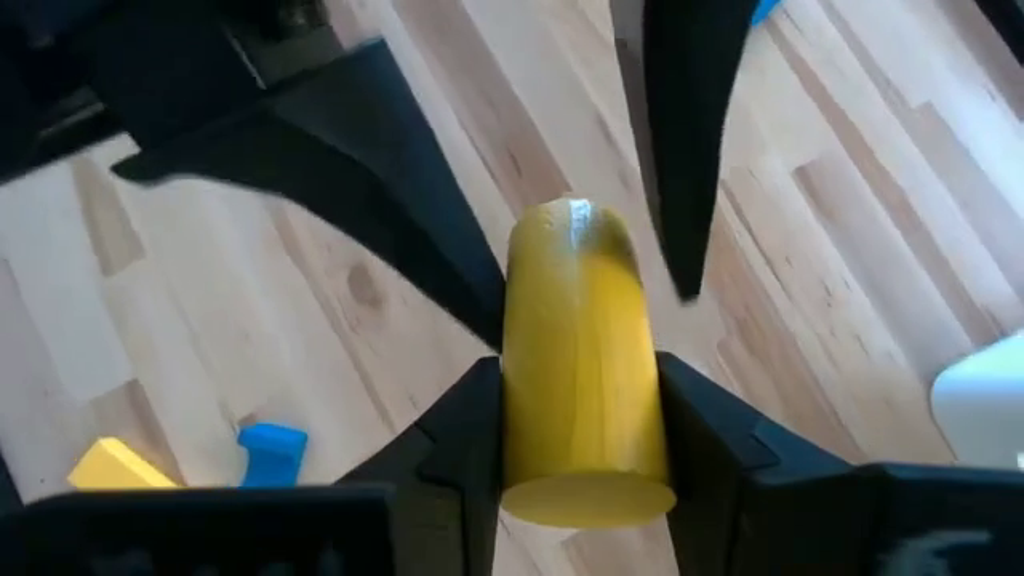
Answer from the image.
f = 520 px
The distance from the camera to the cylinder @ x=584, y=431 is 8.0cm.
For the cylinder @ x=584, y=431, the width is 2.7cm.
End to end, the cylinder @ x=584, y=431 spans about 6.3cm.
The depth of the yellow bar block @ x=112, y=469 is 31.3cm.
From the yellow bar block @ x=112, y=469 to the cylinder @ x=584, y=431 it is 35.9cm.
